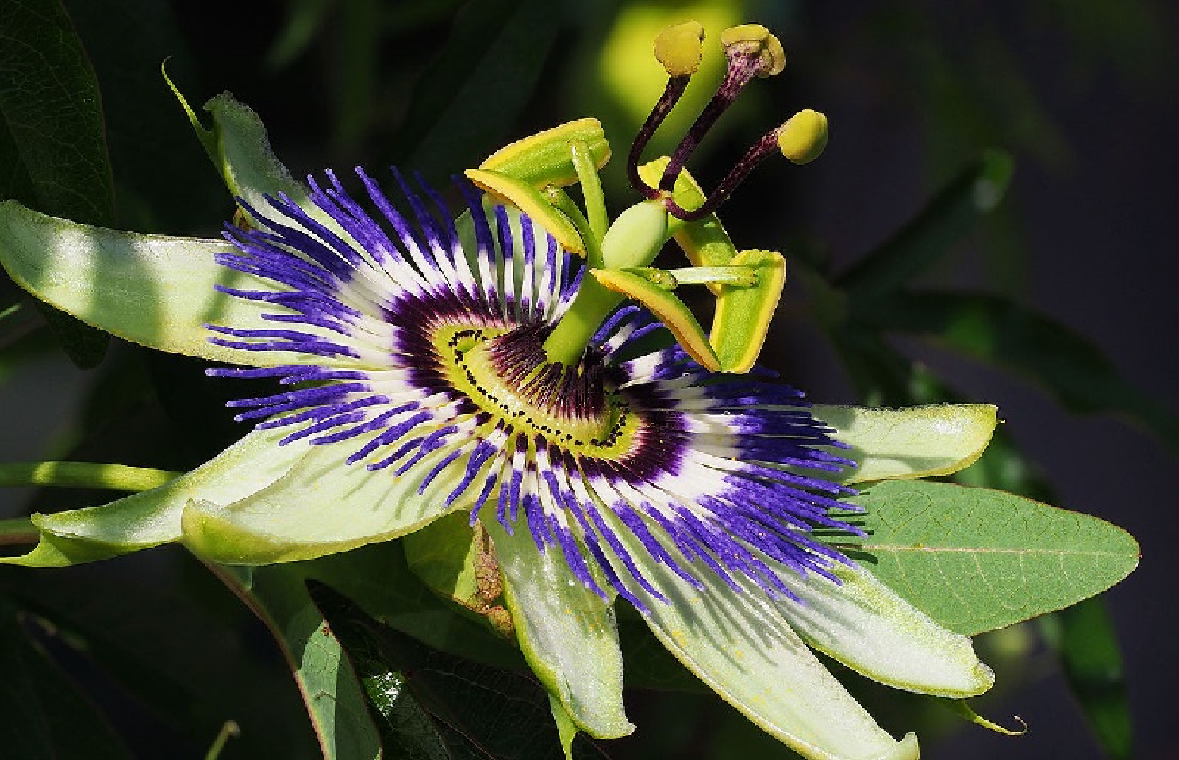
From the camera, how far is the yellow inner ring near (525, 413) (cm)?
20.0 centimeters
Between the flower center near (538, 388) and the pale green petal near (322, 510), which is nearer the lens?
The pale green petal
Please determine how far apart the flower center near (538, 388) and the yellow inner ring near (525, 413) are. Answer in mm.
3 millimeters
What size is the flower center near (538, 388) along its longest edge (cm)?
1.9 centimeters
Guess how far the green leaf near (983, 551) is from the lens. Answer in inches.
7.7 inches
